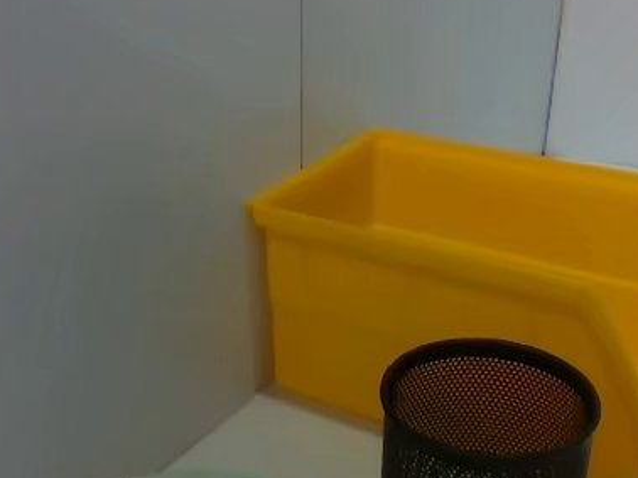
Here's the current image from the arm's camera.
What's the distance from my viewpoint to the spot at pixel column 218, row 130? Around 496 millimeters.
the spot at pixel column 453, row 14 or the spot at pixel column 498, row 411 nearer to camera Going with the spot at pixel column 498, row 411.
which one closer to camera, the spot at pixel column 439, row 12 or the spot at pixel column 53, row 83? I'd say the spot at pixel column 53, row 83.
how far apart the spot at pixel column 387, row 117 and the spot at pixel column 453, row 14 Just about 99 millimeters.
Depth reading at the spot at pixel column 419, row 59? Approximately 676 millimeters.
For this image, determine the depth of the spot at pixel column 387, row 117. 655 millimeters or so.
